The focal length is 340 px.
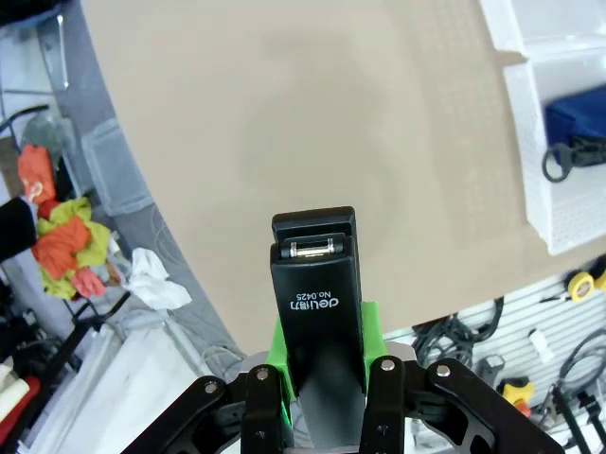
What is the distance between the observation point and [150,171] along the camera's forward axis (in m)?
0.379

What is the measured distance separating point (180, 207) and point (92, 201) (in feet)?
4.318

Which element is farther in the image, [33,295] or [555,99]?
[33,295]

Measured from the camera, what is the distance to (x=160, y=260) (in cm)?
150.9

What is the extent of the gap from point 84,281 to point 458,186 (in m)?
1.544

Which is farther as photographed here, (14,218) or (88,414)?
(88,414)

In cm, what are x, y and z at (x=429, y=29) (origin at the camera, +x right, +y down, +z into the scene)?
(12.8, -20.9, 29.5)

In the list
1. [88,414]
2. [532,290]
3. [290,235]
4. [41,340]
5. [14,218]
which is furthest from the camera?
[41,340]

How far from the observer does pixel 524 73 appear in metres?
0.254

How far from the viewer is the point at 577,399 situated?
66.8 cm

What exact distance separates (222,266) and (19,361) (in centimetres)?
216.1

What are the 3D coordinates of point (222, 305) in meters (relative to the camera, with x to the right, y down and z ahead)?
(-0.111, 0.100, 0.453)

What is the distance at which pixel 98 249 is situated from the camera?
1.316m

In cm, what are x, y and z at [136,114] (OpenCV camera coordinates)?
(-19.5, -13.7, 35.1)

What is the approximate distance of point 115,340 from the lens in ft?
5.396

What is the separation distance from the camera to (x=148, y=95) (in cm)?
34.1

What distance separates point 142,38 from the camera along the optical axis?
0.313 m

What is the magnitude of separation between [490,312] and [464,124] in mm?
426

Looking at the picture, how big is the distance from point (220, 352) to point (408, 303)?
1493mm

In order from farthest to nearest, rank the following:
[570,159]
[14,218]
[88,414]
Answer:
[88,414], [14,218], [570,159]

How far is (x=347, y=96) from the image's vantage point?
0.332 meters

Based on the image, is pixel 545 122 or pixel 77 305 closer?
pixel 545 122

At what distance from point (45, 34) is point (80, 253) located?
1086 mm
